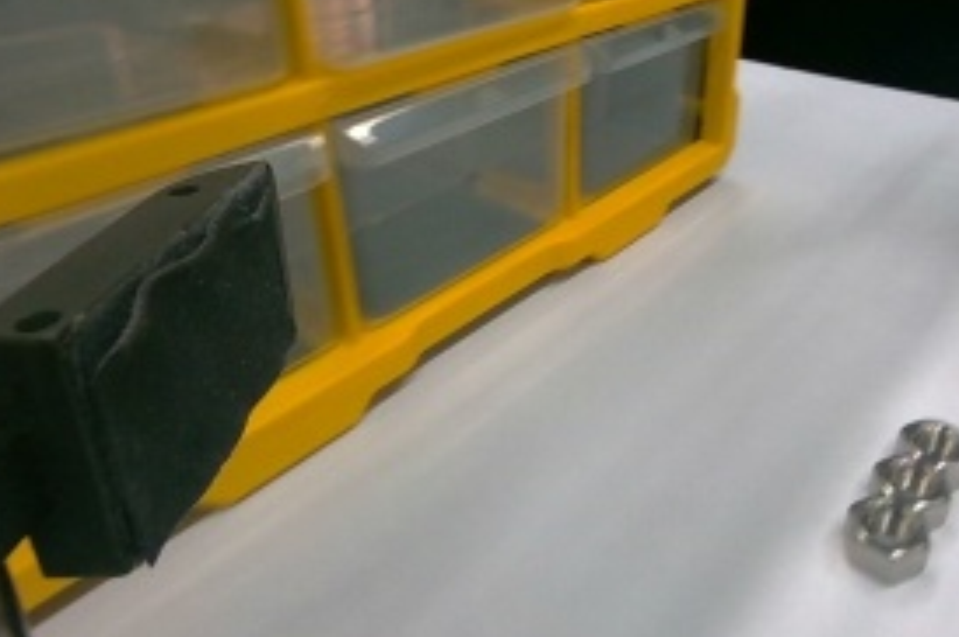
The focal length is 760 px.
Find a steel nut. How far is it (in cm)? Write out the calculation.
Pixel: (887, 544)
Opposite edges: (889, 498), (889, 582)
Span in the image = 582 − 498 = 84 px
True span ≈ 2.3 cm
Depth = focal length × true span ÷ span in the image = 760 × 2.3 ÷ 84 = 20.8 cm
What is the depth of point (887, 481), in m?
0.230
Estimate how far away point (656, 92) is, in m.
0.378
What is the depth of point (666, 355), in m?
0.297
